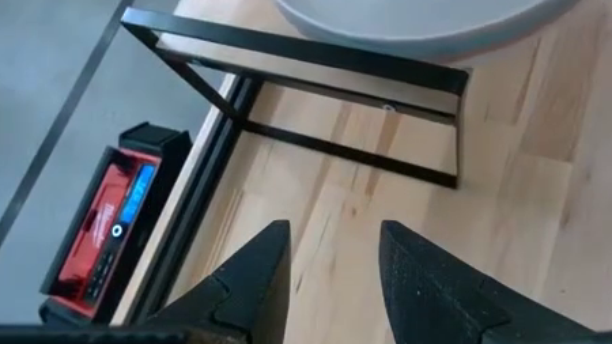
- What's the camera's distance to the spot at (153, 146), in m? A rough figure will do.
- Roughly 1.01 meters.
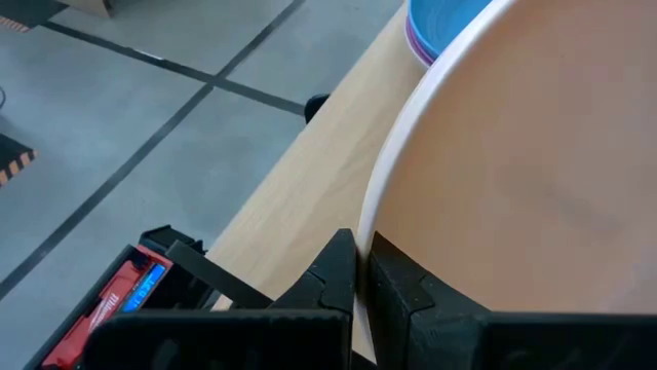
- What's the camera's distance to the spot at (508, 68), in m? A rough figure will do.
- Roughly 0.10 meters.
